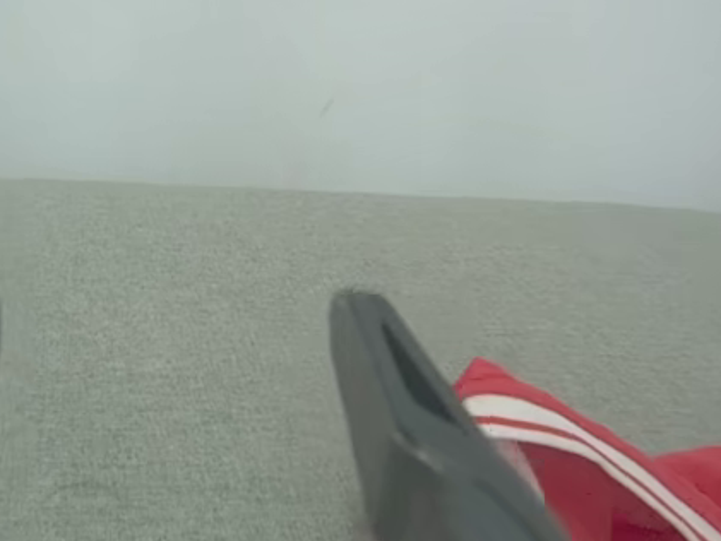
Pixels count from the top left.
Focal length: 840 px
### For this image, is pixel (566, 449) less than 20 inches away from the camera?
Yep

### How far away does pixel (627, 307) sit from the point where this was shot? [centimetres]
42.1 centimetres

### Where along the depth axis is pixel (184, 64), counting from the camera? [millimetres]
613 millimetres

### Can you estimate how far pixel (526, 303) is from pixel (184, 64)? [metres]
0.336 metres

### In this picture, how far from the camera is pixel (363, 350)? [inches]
3.8 inches

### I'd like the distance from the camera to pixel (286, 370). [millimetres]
315 millimetres

